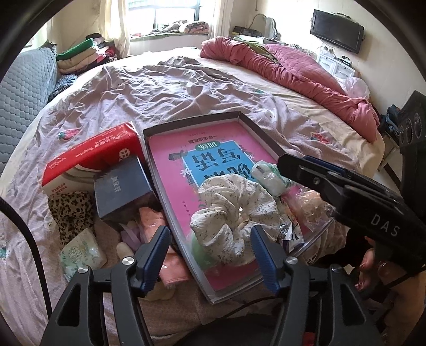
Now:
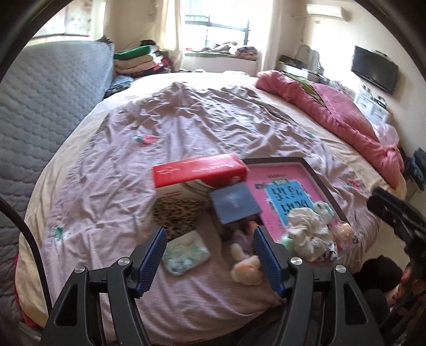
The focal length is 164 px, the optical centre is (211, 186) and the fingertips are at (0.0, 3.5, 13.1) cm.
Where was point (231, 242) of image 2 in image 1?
[120, 241]
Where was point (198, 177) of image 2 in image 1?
[77, 162]
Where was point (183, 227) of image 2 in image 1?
[79, 226]
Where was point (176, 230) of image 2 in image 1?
[73, 230]
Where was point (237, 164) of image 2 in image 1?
[126, 133]
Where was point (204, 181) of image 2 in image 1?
[84, 165]
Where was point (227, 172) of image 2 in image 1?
[111, 147]
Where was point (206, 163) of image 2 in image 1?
[92, 143]
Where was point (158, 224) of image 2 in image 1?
[58, 226]
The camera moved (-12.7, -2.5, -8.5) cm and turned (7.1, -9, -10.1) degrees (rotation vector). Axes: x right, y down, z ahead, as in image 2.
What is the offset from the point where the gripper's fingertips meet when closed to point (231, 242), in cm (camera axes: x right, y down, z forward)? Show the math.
Match in image 1: (120, 241)
Lens distortion: too large to triangulate
Estimated depth ~ 25.9 cm
Right of the camera ~ 3.3 cm
Down from the camera ~ 9.4 cm
From the fingertips = (right, down, depth) - fingertips = (3.3, 9.4, 25.9) - (0.0, 3.5, 13.1) = (3.3, 5.9, 12.8) cm
Between the fingers? no
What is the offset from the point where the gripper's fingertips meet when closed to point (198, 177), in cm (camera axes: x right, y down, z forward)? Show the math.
Match in image 1: (77, 162)
Lens distortion: too large to triangulate
Estimated depth ~ 28.5 cm
Right of the camera ~ -2.2 cm
Down from the camera ~ -1.4 cm
From the fingertips = (right, down, depth) - fingertips = (-2.2, -1.4, 28.5) - (0.0, 3.5, 13.1) = (-2.2, -4.9, 15.4) cm
Between the fingers? no
